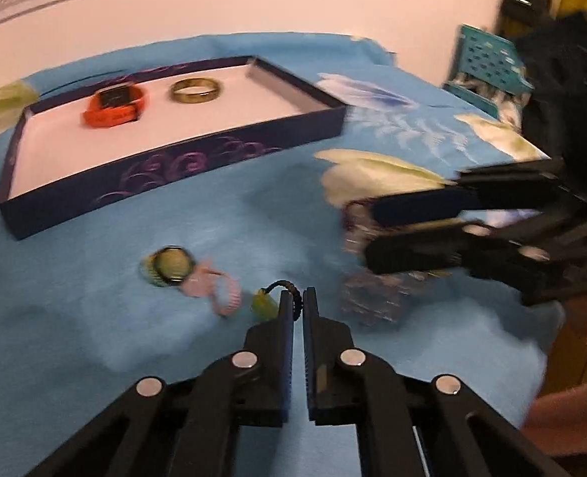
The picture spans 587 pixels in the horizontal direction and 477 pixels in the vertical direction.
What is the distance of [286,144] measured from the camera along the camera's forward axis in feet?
0.812

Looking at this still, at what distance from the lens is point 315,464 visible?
9.9 centimetres

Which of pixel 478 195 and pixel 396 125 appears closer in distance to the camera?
pixel 478 195

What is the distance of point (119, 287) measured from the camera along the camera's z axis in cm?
14.2

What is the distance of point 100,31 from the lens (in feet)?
0.915

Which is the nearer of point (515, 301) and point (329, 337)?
point (329, 337)

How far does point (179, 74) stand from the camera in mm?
311

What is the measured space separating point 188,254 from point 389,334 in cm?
11.3

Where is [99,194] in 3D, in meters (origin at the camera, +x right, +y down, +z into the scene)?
(-0.127, -0.027, 0.171)

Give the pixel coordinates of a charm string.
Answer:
(203, 280)

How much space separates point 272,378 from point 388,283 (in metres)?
0.110

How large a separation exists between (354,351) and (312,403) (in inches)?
0.75

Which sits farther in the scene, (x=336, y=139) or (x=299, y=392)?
(x=336, y=139)

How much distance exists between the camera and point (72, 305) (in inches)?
5.02

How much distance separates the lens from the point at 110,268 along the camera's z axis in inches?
5.83

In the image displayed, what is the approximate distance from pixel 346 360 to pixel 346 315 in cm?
7.5

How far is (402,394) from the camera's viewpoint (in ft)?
0.214

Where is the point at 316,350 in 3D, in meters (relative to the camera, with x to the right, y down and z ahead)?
(0.007, 0.032, 0.085)
